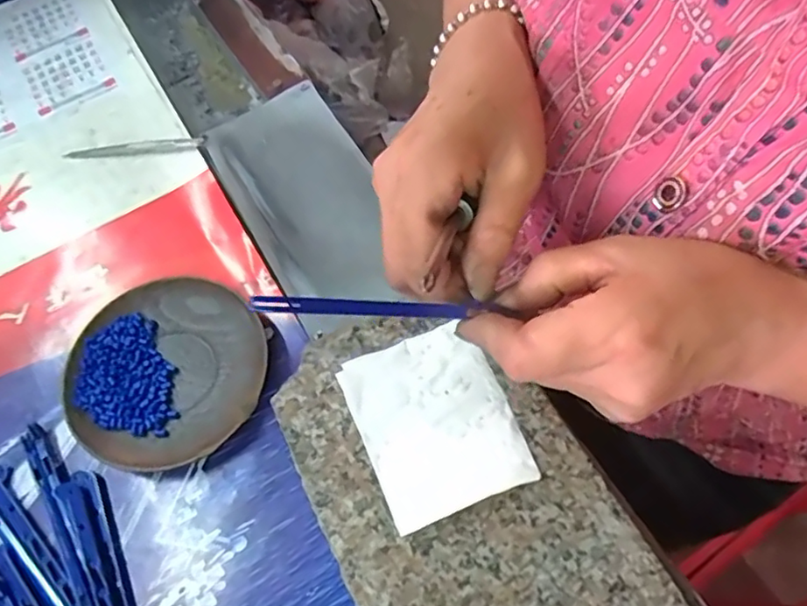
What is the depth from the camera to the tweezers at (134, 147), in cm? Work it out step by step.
Opposite edges: (63, 155), (204, 143)
Physical size parallel to the image plane ≈ 10.3 cm
Size in the image = √((204 − 63)² + (155 − 143)²) = 142 px
Focal length ≈ 590 px
Depth = focal length × physical size / size in the image = 590 × 10.3 / 142 = 42.8 cm
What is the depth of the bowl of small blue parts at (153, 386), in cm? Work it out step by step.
Opposite edges: (63, 374), (266, 374)
Physical size parallel to the image plane ≈ 11.9 cm
Size in the image = 266 − 63 = 203 px
Depth = focal length × physical size / size in the image = 590 × 11.9 / 203 = 34.6 cm
